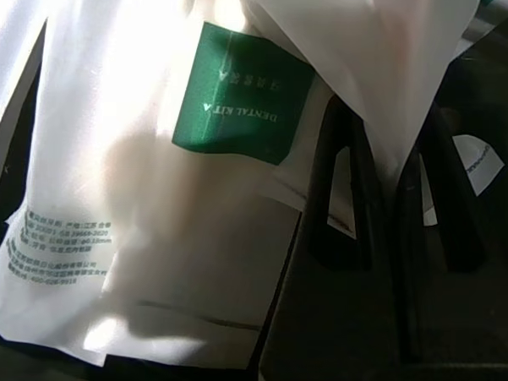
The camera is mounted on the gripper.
gripper opening for the green label at 249,83 = 2.7 centimeters
